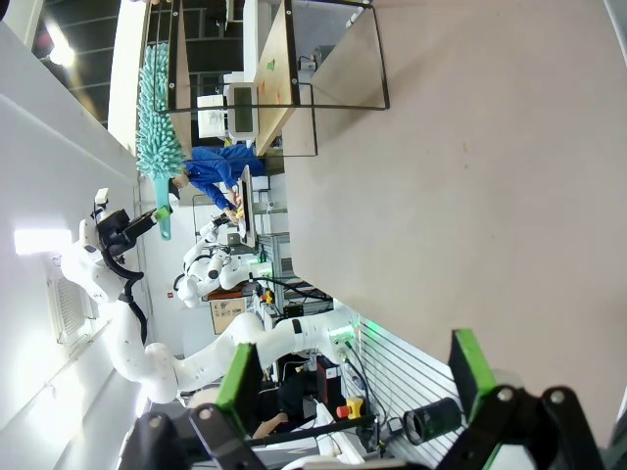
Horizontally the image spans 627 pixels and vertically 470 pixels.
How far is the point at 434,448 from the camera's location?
594 millimetres

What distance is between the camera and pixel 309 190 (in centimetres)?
108.8

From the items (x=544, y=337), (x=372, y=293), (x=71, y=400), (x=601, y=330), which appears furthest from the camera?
(x=71, y=400)

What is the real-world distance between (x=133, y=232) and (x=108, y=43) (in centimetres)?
511.8

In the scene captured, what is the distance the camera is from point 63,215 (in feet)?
9.39

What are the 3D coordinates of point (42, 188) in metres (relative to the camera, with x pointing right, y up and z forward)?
(-2.280, 0.493, 2.450)

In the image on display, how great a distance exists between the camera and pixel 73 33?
3794 millimetres

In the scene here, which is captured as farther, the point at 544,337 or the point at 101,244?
the point at 101,244

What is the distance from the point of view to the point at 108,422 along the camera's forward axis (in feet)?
10.43

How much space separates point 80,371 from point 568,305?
146.44 inches

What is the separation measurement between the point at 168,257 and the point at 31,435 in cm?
363.9

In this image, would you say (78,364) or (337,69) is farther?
(78,364)

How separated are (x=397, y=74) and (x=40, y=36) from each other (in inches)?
208.74

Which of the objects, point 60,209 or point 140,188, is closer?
point 60,209

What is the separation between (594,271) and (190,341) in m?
5.47

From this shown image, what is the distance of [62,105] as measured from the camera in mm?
2701

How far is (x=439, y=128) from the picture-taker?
1.384 feet

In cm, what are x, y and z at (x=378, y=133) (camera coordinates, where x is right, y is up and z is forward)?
(12.5, 19.7, 59.9)

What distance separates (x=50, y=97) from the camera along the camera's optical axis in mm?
2414

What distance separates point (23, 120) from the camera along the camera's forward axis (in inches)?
79.36

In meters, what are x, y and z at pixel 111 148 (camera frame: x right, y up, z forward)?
(-2.704, 1.342, 4.285)

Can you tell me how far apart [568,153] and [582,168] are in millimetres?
20

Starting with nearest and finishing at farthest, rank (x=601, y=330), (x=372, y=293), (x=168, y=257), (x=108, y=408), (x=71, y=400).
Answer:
1. (x=601, y=330)
2. (x=372, y=293)
3. (x=71, y=400)
4. (x=108, y=408)
5. (x=168, y=257)
